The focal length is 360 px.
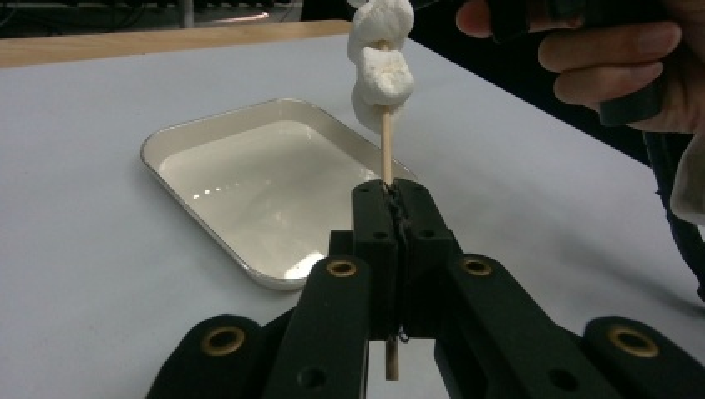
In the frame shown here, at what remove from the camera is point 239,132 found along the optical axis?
28.3 centimetres

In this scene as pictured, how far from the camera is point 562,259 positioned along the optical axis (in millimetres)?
278

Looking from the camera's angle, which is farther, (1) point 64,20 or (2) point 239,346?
(1) point 64,20

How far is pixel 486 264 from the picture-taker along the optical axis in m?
0.073

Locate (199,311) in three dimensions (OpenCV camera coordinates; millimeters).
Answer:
(-75, 55, 176)

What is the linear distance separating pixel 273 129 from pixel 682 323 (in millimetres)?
340

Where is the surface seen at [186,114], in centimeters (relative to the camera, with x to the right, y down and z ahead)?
(-13.4, -6.9, 29.0)

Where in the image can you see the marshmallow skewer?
(386, 149)

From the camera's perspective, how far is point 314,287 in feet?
0.214

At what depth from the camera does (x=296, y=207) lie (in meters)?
0.241

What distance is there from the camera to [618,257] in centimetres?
29.9

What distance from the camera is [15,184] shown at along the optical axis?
0.660 ft

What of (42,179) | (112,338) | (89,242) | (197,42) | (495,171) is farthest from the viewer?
(197,42)

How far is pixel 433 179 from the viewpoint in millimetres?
312

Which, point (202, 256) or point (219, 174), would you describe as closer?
point (202, 256)

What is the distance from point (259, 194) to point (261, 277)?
0.077 m

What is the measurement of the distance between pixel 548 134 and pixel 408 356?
0.382m

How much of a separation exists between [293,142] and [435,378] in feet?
0.651
